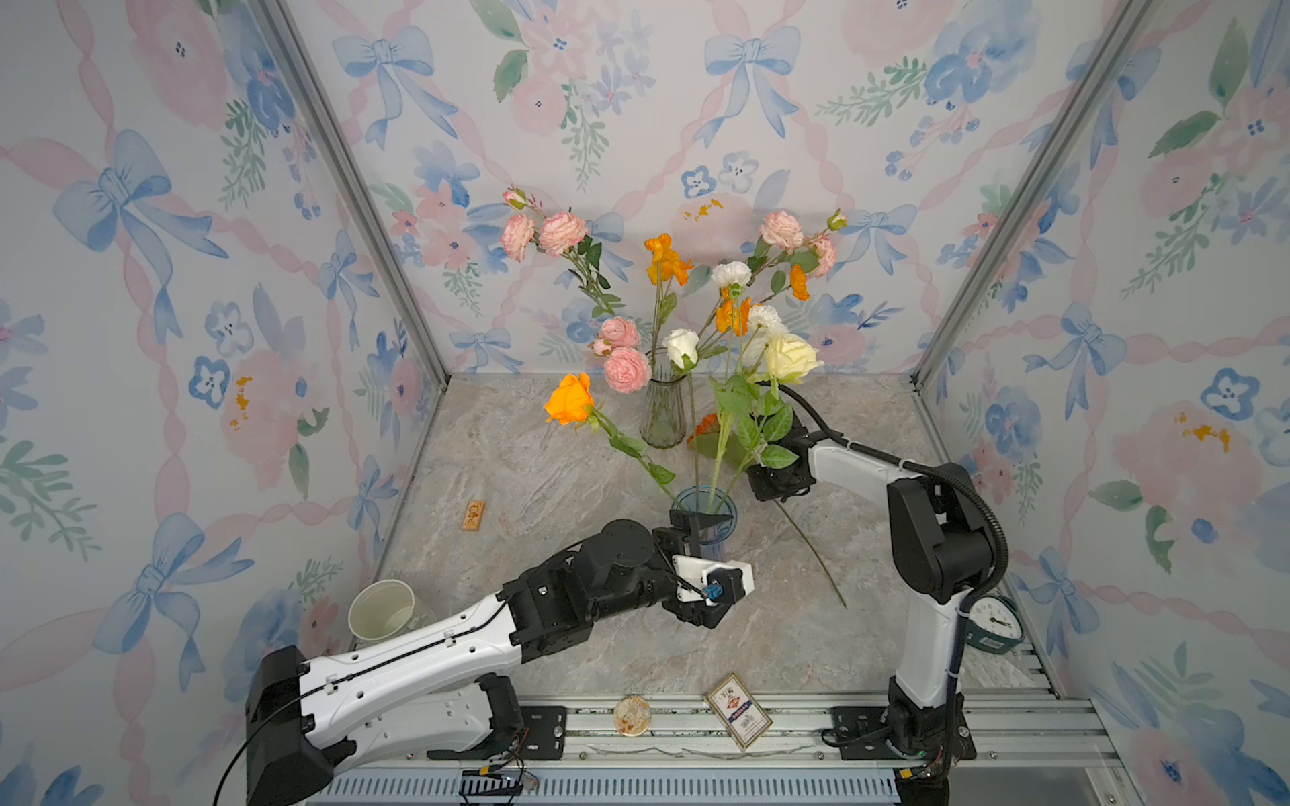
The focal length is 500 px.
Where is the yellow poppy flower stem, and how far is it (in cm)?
(665, 266), 86.3 cm
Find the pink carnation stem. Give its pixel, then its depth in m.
(627, 369), 0.776 m
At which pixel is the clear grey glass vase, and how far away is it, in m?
(662, 416), 1.027 m
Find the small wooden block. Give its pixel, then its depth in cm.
(474, 510), 98.7 cm
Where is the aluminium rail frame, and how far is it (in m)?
(815, 749), 0.746 m
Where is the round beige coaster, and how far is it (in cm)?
(633, 714), 77.5 cm
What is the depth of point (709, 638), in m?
0.849
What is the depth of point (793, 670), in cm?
82.1
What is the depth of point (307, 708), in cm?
41.5
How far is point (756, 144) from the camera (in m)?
0.864
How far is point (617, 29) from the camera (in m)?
0.745
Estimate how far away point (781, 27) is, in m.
0.742
